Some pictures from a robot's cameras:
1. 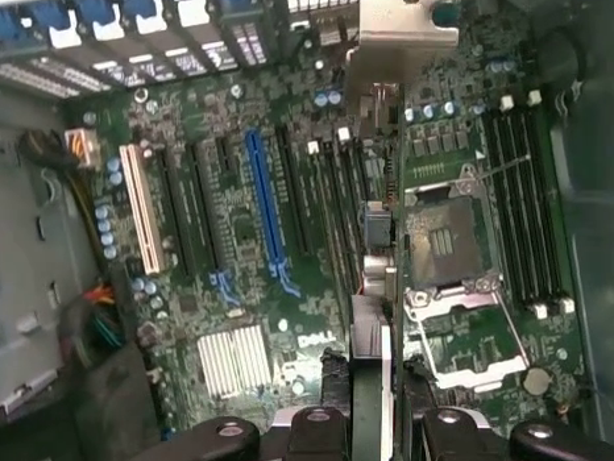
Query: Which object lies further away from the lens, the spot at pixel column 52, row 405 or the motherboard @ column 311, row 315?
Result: The motherboard @ column 311, row 315
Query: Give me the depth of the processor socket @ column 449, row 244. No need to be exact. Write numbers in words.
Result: Three hundred sixty-three millimetres
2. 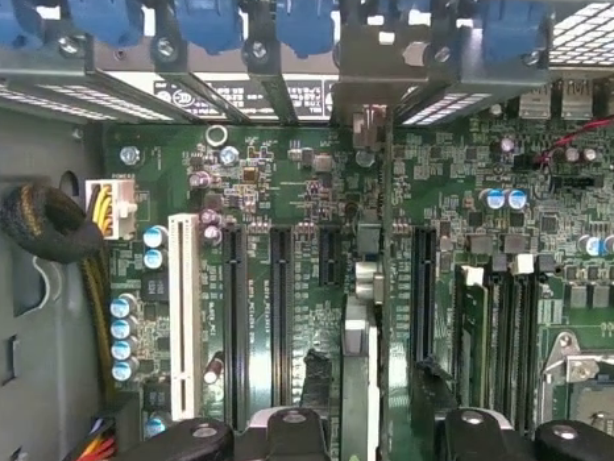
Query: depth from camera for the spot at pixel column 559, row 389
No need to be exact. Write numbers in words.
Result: Two hundred thirty millimetres
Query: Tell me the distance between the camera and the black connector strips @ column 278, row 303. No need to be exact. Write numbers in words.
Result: Two hundred thirty millimetres
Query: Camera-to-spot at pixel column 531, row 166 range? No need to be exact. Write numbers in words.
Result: Two hundred twelve millimetres
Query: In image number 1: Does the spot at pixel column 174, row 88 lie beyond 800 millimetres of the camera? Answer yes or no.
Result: No
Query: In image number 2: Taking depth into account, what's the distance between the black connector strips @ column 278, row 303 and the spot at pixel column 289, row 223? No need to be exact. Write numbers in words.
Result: Thirty-six millimetres
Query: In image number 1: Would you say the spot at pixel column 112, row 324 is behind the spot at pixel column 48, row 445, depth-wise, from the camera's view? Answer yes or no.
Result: Yes
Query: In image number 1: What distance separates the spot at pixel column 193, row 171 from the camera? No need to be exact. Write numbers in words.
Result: Three hundred fifty-six millimetres
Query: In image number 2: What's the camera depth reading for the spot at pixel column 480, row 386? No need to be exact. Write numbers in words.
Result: Two hundred twenty-six millimetres
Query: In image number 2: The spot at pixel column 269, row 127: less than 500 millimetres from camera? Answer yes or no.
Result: Yes
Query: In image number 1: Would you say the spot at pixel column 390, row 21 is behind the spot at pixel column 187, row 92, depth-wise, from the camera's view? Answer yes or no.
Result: No
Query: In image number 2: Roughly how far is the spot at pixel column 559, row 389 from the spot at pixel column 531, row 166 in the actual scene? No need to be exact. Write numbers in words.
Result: One hundred four millimetres
